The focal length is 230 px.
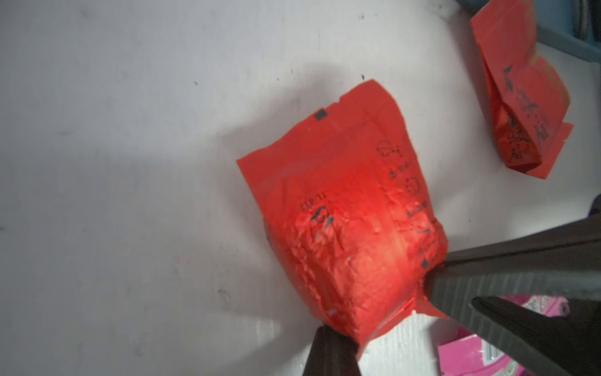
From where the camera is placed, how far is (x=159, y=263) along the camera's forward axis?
8.0cm

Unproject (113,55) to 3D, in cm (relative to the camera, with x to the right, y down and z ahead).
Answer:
(-6.0, -3.9, 7.7)

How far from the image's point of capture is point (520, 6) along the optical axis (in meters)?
0.13

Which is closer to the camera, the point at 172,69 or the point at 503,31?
the point at 172,69

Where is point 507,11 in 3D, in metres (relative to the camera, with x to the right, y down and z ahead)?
(0.116, -0.092, 0.124)

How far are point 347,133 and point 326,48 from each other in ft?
0.15

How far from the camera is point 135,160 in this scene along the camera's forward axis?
0.08 m

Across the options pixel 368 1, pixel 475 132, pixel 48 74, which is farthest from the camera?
pixel 475 132

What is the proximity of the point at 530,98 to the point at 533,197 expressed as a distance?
71mm

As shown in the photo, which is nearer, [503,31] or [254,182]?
[254,182]

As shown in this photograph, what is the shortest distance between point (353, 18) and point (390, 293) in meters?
0.11

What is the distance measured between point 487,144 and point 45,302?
0.22 metres

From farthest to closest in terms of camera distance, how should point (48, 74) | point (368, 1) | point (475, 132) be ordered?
1. point (475, 132)
2. point (368, 1)
3. point (48, 74)

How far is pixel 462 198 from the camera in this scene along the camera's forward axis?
13.1 cm

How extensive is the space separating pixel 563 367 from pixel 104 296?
0.535 ft

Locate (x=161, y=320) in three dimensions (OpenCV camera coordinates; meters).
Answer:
(-0.048, 0.043, 0.080)

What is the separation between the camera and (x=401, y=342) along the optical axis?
0.12m

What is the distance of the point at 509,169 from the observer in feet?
0.49

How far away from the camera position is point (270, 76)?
93 millimetres

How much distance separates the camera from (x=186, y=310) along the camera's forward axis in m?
0.08

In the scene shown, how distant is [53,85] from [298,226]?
8.3 centimetres

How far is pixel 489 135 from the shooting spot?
5.57 inches

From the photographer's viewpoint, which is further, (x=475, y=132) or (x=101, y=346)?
(x=475, y=132)
